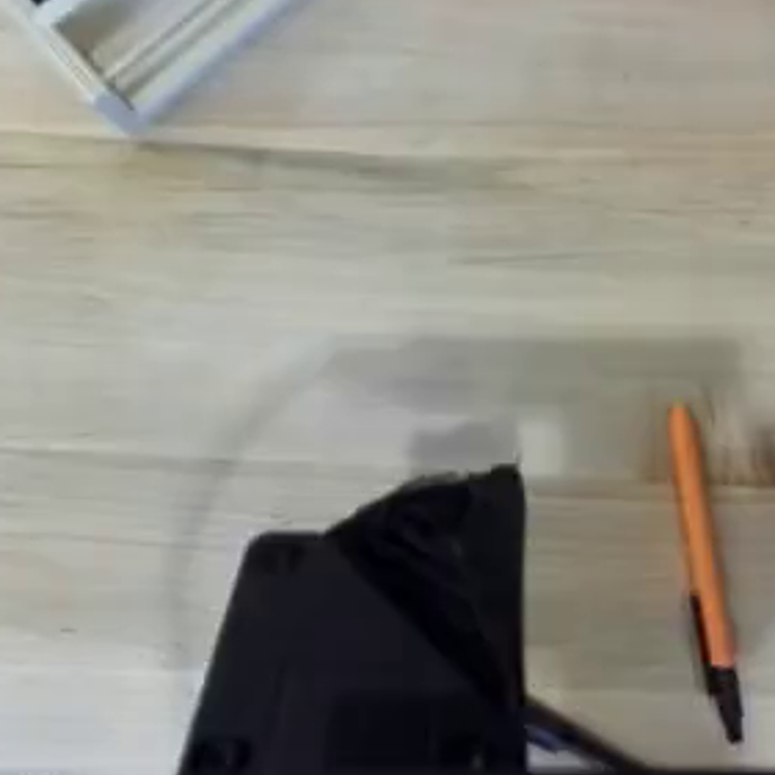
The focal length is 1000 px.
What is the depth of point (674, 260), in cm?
44.3
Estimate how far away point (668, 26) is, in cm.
44.7
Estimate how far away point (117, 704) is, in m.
0.43
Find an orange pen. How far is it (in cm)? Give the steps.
Pixel: (710, 613)
Edges: (674, 404), (730, 741)
Span in the image = √((730 − 674)² + (741 − 404)²) = 342 px
True span ≈ 14.7 cm
Depth = focal length × true span ÷ span in the image = 1000 × 14.7 ÷ 342 = 43.0 cm
